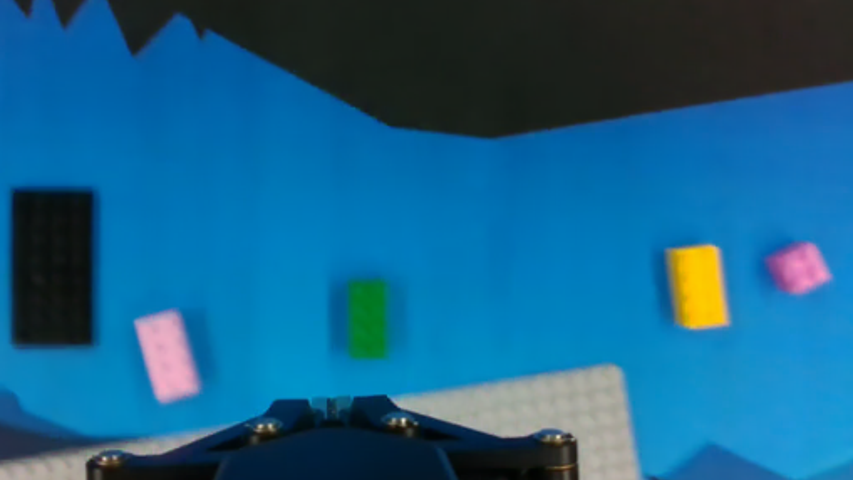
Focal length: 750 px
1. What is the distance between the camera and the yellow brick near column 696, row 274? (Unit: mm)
It's about 310 millimetres away.
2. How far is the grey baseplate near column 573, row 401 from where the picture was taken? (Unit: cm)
It's roughly 31.5 centimetres from the lens.
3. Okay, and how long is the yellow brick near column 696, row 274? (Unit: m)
Approximately 0.033 metres.
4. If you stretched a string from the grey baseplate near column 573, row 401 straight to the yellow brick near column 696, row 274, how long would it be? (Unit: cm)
approx 7.2 centimetres
